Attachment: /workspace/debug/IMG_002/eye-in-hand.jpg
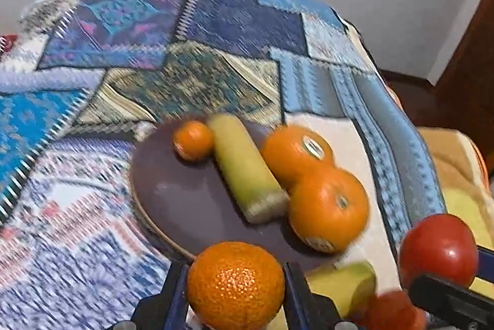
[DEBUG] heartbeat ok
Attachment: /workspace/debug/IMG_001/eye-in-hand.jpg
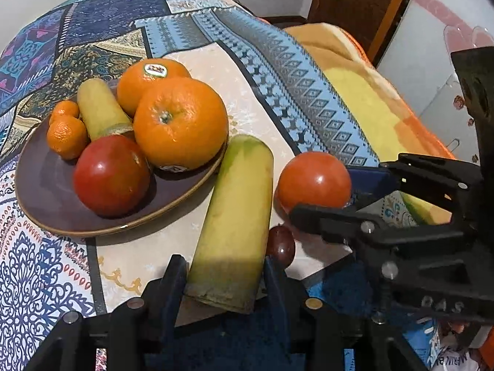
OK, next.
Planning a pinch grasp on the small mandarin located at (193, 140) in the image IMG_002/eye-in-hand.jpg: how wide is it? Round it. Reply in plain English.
The small mandarin located at (193, 140) in the image IMG_002/eye-in-hand.jpg measures 0.04 meters across.
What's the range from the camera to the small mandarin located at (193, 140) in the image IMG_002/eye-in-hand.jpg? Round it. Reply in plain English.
Relative to the camera, the small mandarin located at (193, 140) in the image IMG_002/eye-in-hand.jpg sits at a depth of 0.26 meters.
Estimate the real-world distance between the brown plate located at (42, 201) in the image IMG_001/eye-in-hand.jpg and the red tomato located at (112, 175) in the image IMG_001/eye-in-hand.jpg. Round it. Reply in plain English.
A string stretched from the brown plate located at (42, 201) in the image IMG_001/eye-in-hand.jpg to the red tomato located at (112, 175) in the image IMG_001/eye-in-hand.jpg would measure 0.08 meters.
